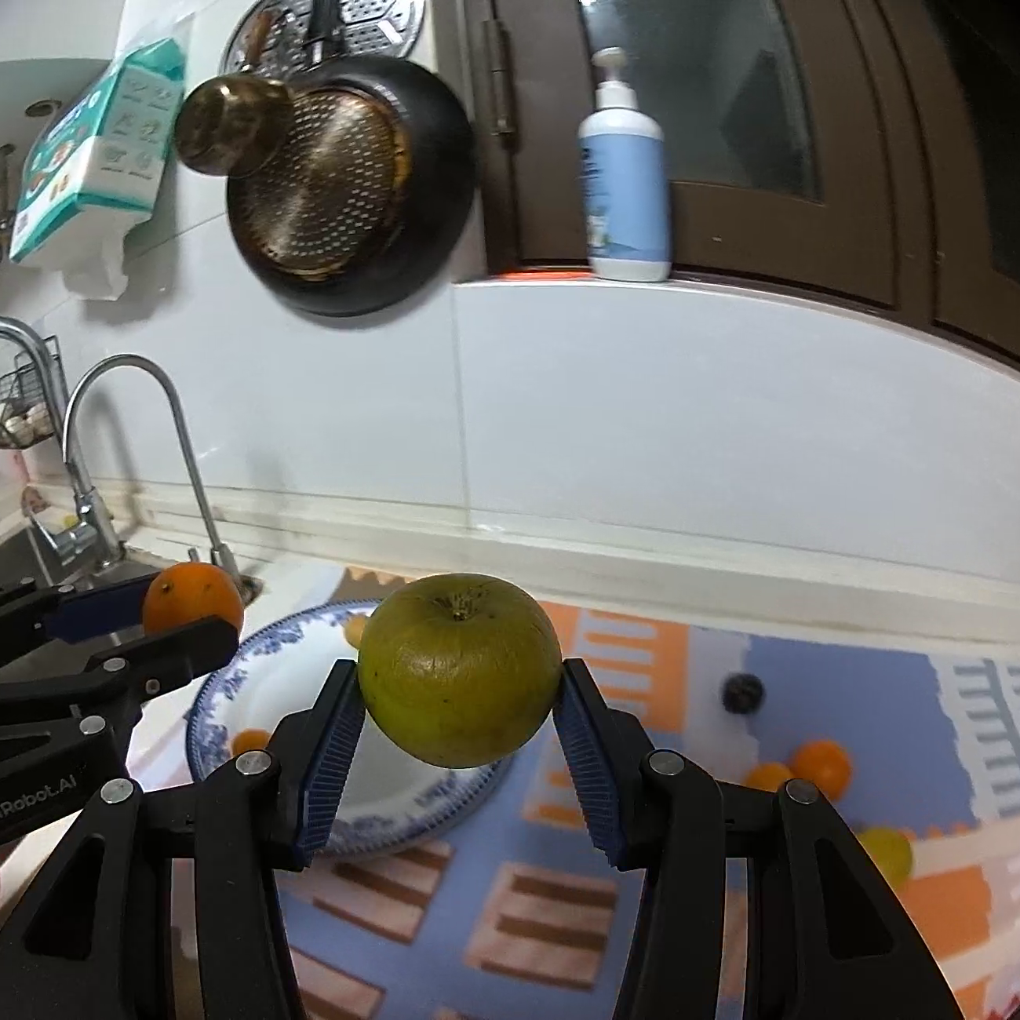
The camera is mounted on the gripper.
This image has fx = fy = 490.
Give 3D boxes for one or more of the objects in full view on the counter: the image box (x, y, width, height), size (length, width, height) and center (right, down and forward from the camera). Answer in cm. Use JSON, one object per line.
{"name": "dark round fruit", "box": [722, 673, 43, 42], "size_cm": [2.7, 1.8, 2.1], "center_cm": [15.2, 11.8, 27.1]}

